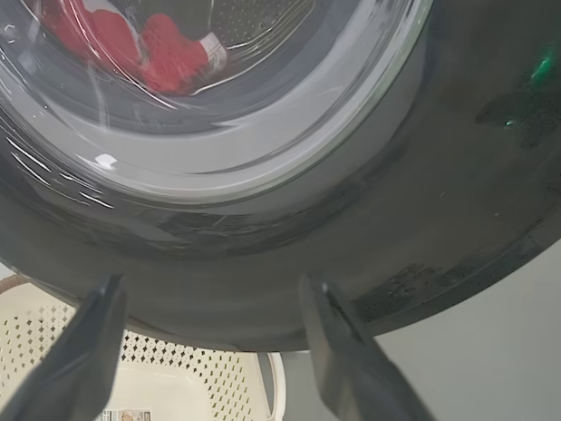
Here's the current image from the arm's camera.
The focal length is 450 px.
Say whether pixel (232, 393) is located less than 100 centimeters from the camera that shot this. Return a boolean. true
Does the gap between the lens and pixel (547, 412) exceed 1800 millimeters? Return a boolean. false
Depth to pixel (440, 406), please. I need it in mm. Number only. 689
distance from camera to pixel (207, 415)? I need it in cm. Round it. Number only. 52
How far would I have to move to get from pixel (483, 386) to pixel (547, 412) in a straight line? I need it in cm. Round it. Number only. 11
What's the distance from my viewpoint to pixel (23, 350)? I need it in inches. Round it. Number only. 18
